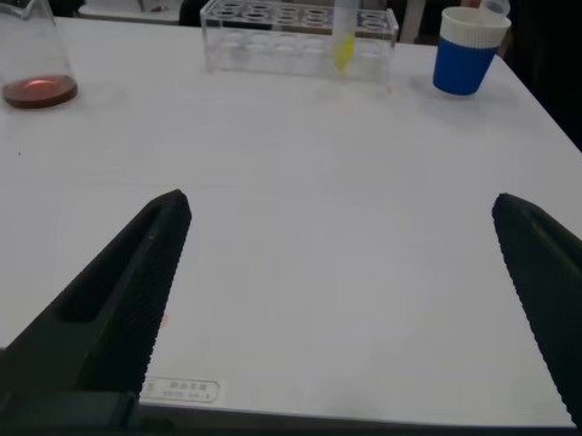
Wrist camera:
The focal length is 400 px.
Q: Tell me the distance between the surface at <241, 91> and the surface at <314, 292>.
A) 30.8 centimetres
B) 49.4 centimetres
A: A)
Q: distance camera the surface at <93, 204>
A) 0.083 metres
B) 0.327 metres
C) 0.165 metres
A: B)
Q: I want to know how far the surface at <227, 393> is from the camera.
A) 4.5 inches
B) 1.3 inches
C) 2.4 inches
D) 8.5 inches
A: D)
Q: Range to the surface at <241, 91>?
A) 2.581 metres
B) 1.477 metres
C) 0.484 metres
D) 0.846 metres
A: C)
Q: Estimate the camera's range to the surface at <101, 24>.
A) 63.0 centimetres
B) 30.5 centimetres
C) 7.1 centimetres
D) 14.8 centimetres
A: A)
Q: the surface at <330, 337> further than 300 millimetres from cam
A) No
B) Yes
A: A)
